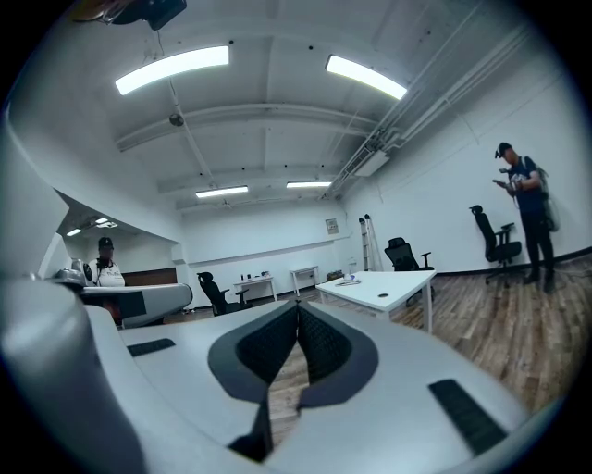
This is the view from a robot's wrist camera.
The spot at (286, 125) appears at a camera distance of 2.06 m.
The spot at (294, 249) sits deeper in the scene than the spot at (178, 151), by 2.45 m.
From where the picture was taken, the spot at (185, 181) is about 2.78 m away.
